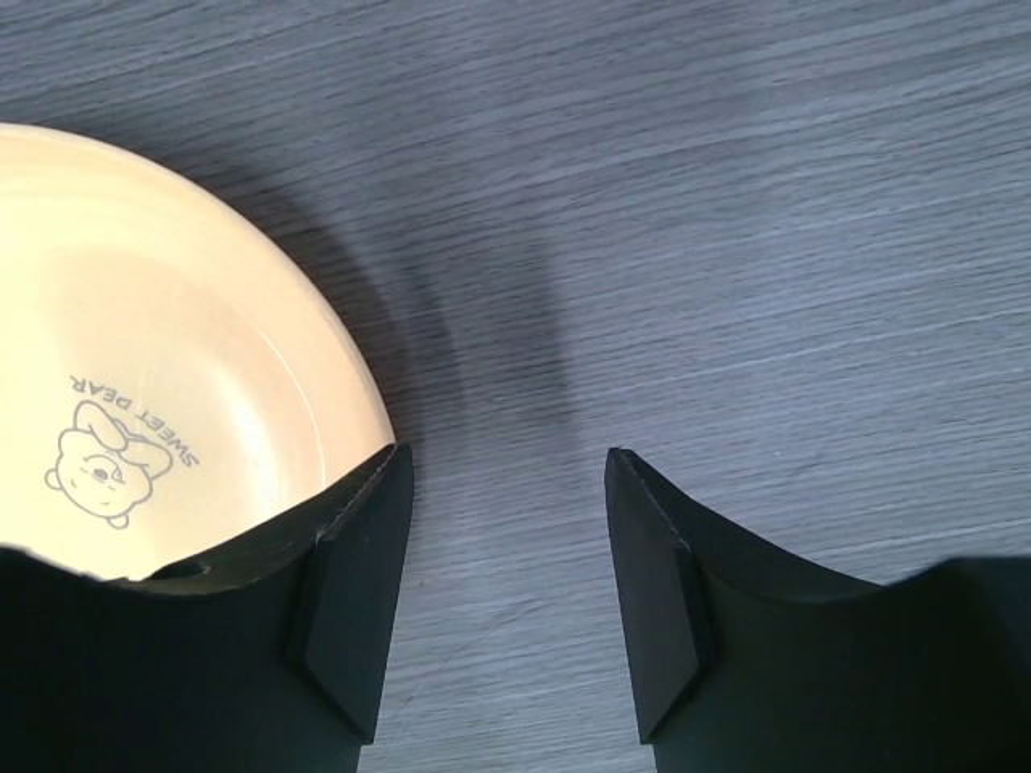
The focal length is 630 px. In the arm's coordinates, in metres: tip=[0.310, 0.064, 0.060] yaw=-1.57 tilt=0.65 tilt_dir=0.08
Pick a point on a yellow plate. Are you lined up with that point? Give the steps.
Yellow plate: pixel (187, 393)
Where the gripper would land, going straight down: (517, 412)
Gap right in the picture ≈ -0.100 m
Gap up in the picture ≈ 0.005 m
Picture right, in the arm's axes = (cos(yaw), sin(yaw)) = (cos(-1.57), sin(-1.57)) = (0.001, -1.000)
Picture up, in the arm's axes = (-sin(yaw), cos(yaw)) = (1.000, 0.001)
Move = gap right · picture right + gap up · picture up = -0.100 · (0.001, -1.000) + 0.005 · (1.000, 0.001) = (0.005, 0.100) m
Target = tip + move = (0.310, 0.064) + (0.005, 0.100) = (0.315, 0.164) m
Length of the move = √(0.005² + 0.100²) = 0.100 m
Lined up (within 0.02 m)? 0.100 ≥ 0.02, so no
